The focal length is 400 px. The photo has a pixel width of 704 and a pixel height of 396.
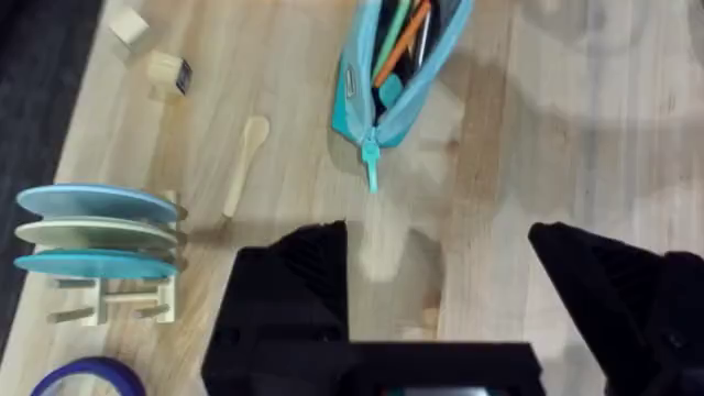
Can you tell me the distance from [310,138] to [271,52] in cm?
10.6

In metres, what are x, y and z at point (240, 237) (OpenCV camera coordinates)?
(-0.111, 0.036, 0.408)

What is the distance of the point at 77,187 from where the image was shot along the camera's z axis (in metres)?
0.285

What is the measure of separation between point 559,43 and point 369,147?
0.900 feet

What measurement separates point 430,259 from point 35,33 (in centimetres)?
152.2

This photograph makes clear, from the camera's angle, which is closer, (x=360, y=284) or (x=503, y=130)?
(x=360, y=284)

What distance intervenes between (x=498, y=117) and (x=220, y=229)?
1.072 feet

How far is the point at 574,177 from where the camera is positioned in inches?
17.64

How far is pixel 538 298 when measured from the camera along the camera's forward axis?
423 mm

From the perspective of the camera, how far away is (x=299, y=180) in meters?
0.421

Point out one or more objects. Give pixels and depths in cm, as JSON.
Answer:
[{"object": "bag", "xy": [398, 68], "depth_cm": 41.6}]

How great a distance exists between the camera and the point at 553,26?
1.557 ft

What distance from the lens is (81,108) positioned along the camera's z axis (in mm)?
414

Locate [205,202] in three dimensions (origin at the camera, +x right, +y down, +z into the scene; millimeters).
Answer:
(-147, 1, 410)

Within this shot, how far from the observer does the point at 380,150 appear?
43.4cm

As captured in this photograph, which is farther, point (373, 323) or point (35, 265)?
point (373, 323)

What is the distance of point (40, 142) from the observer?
48.96 inches

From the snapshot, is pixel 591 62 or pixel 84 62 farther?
pixel 84 62
